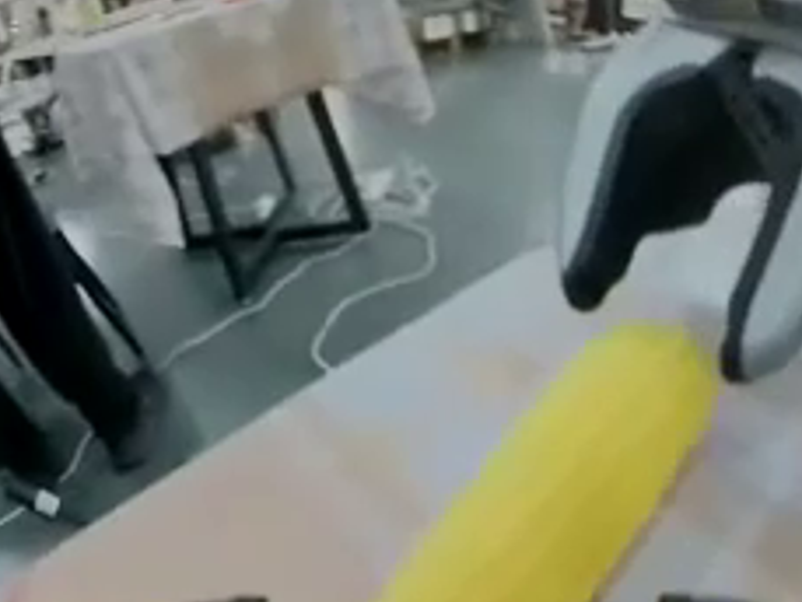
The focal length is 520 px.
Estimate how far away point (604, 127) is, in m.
0.183
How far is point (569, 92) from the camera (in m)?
2.532
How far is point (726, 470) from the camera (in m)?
0.181
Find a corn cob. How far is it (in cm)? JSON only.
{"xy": [537, 526], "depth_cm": 13.6}
